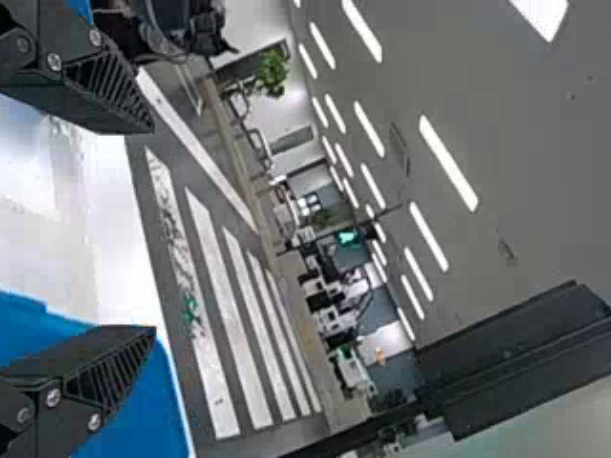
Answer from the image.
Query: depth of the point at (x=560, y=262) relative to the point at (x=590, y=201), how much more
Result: 0.66 m
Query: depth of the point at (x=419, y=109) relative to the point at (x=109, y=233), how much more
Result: 4.43 m
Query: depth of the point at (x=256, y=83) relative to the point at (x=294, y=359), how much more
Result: 2.76 m
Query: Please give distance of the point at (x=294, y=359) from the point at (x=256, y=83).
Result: 5.59 m
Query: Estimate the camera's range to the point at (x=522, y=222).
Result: 3.76 m
